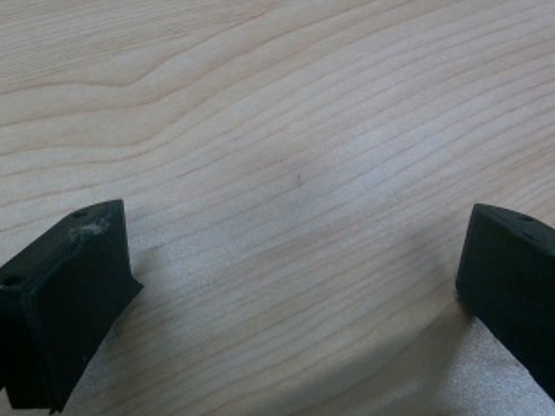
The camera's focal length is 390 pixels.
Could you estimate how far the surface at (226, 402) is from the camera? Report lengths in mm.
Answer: ~88 millimetres
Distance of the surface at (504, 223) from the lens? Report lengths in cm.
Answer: ~8 centimetres
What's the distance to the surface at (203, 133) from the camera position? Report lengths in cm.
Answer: ~12 centimetres
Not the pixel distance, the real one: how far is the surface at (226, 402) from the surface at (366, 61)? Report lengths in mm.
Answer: ~117 millimetres
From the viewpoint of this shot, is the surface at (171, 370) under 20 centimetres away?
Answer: Yes
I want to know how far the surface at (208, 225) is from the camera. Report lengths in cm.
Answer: ~11 centimetres
